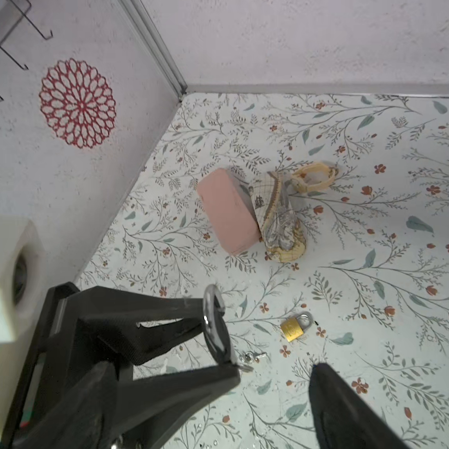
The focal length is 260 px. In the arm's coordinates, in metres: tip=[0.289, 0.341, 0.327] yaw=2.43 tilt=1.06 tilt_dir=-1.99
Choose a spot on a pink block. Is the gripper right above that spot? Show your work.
Pink block: at (228, 212)
Spot straight below the gripper: (321, 387)
Error right in the image ≈ -0.100 m
Error up in the image ≈ 0.252 m
Image right, in the arm's axes = (cos(yaw), sin(yaw)) = (cos(2.43), sin(2.43)) = (-0.757, 0.653)
Image up, in the arm's axes = (-sin(yaw), cos(yaw)) = (-0.653, -0.757)
Move = error right × image right + error up × image up = -0.100 × (-0.757, 0.653) + 0.252 × (-0.653, -0.757) = (-0.089, -0.256) m
New position = tip + move = (0.289, 0.341) + (-0.089, -0.256) = (0.200, 0.085) m
Length of the move = √((-0.089)² + (-0.256)²) = 0.271 m
Lined up (within 0.02 m)? 0.271 ≥ 0.02, so no
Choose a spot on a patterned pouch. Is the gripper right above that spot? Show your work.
Patterned pouch: at (279, 222)
Spot straight below the gripper: (321, 387)
Error right in the image ≈ -0.014 m
Error up in the image ≈ 0.208 m
Image right, in the arm's axes = (cos(yaw), sin(yaw)) = (cos(2.43), sin(2.43)) = (-0.757, 0.653)
Image up, in the arm's axes = (-sin(yaw), cos(yaw)) = (-0.653, -0.757)
Move = error right × image right + error up × image up = -0.014 × (-0.757, 0.653) + 0.208 × (-0.653, -0.757) = (-0.125, -0.167) m
New position = tip + move = (0.289, 0.341) + (-0.125, -0.167) = (0.164, 0.174) m
Length of the move = √((-0.125)² + (-0.167)²) = 0.209 m
Lined up (within 0.02 m)? 0.209 ≥ 0.02, so no
